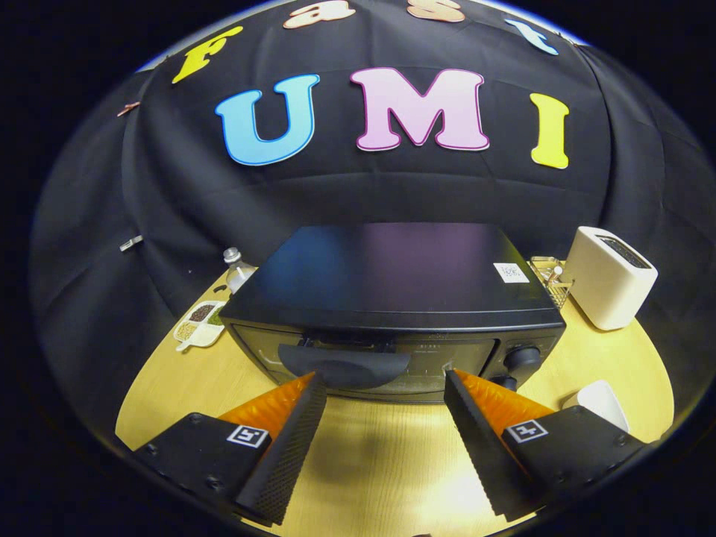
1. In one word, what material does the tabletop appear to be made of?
Wood
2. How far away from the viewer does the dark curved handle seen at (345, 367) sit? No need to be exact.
0.16 metres
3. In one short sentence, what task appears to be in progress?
The gripper appears to be approaching the front of a black oven-like appliance.
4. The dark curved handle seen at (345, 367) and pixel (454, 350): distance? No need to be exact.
0.08 metres
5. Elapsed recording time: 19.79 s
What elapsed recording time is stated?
19.79 seconds
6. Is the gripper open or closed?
It is open.
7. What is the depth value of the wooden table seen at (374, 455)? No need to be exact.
0.20 metres
